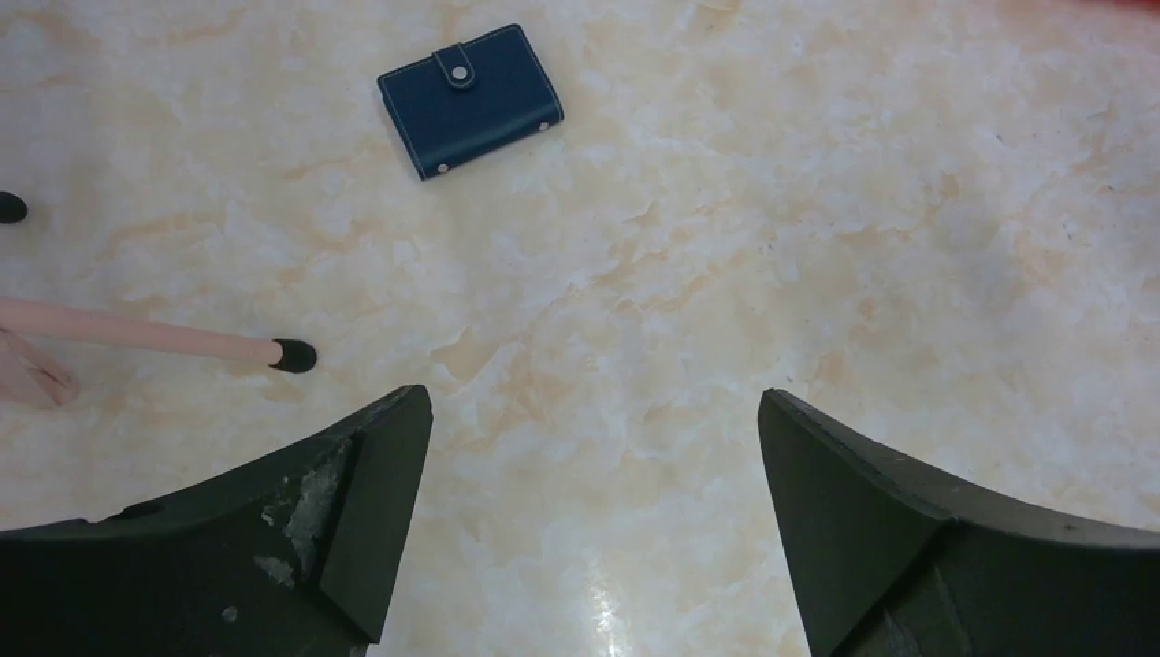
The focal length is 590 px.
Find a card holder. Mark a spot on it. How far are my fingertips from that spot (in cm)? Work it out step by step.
Where the fingertips would meet: at (589, 405), depth: about 14.9 cm
Card holder: at (469, 99), depth: about 38.8 cm
Ahead = object depth - fingertip depth = 38.8 - 14.9 = 23.9 cm
Right of the fingertips: about -7.9 cm
Down from the fingertips: about -17.0 cm
Straight-line distance = sqrt(ahead^2 + right^2 + down^2) = sqrt(23.9^2 + (-7.9)^2 + (-17.0)^2) = 30.4 cm
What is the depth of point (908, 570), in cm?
7.8
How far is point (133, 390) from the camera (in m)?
0.355
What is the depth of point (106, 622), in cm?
5.5
